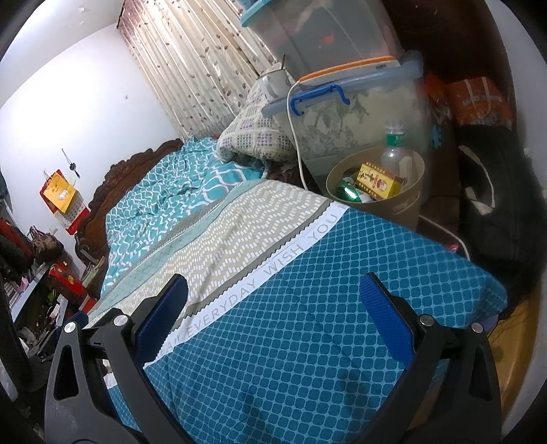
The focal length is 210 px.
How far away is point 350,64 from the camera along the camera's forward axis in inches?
13.14

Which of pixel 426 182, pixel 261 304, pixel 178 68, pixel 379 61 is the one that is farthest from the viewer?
pixel 178 68

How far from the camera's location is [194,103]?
1717 millimetres

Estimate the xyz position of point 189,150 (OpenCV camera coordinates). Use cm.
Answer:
(-87.3, -72.0, 199.2)

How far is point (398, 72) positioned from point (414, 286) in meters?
0.373

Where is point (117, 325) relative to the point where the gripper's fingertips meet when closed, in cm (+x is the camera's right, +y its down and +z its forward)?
(-6.4, 0.6, -7.0)

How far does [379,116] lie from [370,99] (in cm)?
4.3

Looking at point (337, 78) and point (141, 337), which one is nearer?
point (141, 337)

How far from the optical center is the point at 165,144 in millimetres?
2136

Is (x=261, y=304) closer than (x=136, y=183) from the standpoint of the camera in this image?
Yes

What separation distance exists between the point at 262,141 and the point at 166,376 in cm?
67.8

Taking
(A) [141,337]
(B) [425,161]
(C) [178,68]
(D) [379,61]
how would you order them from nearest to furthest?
(A) [141,337] → (D) [379,61] → (B) [425,161] → (C) [178,68]

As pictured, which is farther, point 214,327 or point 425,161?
point 425,161

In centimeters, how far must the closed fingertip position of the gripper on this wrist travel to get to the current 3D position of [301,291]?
13.6

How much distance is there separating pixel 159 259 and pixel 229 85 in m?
1.391

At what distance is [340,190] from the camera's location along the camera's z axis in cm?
41.4

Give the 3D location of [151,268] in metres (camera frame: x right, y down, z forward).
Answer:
(-0.374, 0.152, 0.557)

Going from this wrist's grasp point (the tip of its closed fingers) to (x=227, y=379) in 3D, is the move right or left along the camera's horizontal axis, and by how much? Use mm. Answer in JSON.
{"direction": "left", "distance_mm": 55}

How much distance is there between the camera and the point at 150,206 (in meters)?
1.403

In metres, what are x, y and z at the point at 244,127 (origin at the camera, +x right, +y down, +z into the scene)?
(-0.100, -0.328, 0.697)

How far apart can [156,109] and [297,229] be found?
8.429ft

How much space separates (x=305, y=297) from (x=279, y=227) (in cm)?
17.0

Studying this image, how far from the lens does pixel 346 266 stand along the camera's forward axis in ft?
0.803

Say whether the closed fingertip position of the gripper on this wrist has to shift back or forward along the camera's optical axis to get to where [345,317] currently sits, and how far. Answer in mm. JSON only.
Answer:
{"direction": "forward", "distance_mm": 64}

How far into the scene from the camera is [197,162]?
1.584m

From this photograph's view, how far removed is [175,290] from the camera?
9.5cm

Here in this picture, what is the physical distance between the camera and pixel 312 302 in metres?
0.229
